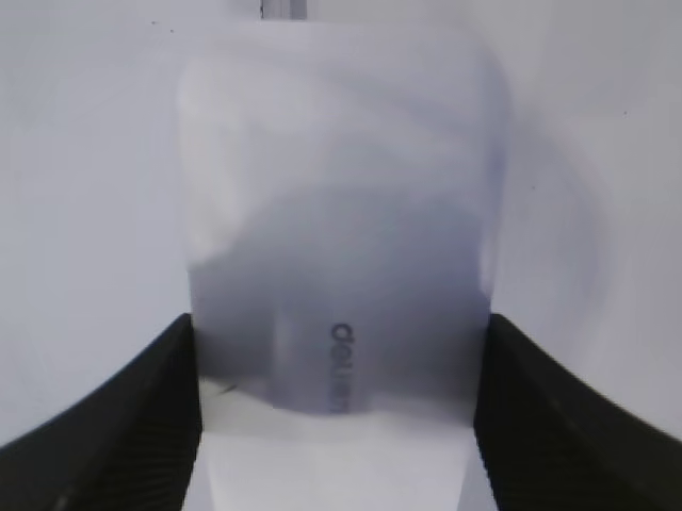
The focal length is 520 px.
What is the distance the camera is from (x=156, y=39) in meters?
0.310

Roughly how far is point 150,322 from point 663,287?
0.356m

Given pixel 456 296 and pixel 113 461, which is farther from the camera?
pixel 456 296

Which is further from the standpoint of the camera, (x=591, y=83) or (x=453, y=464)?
(x=591, y=83)

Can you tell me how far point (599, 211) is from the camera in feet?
1.235

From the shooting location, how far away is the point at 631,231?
0.382 metres

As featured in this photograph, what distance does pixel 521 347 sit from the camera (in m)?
0.099

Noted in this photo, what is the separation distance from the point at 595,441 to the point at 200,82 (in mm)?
85

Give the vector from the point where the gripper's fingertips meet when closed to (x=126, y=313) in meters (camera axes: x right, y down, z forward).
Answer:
(-0.124, 0.019, 0.181)

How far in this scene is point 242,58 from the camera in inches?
3.72

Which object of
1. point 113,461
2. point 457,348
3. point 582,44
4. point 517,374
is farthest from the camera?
point 582,44

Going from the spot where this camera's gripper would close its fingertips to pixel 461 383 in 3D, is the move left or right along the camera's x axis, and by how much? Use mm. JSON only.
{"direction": "right", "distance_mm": 27}

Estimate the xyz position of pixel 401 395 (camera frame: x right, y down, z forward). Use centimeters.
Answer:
(1.3, 3.5, 11.5)

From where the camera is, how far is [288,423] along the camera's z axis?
117 mm

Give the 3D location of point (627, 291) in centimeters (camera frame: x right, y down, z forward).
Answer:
(20.4, 4.0, 38.0)

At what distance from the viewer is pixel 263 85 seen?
96 mm

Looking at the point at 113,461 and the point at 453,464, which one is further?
the point at 453,464

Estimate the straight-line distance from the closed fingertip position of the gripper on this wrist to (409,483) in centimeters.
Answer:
3.7

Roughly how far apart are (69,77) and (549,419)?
1.020 feet

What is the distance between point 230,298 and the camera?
4.18 inches

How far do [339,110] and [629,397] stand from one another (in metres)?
0.377

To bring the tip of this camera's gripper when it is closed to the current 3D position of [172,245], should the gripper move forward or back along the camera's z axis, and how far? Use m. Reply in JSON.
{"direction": "forward", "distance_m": 0.187}

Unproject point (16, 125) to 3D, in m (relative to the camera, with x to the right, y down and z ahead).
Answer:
(-0.181, -0.061, 0.292)

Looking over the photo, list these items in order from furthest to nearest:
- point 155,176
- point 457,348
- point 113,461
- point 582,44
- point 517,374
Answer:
point 582,44 → point 155,176 → point 457,348 → point 517,374 → point 113,461

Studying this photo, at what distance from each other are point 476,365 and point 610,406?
3.3cm

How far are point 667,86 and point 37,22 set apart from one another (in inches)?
16.67

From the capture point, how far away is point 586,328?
0.372 metres
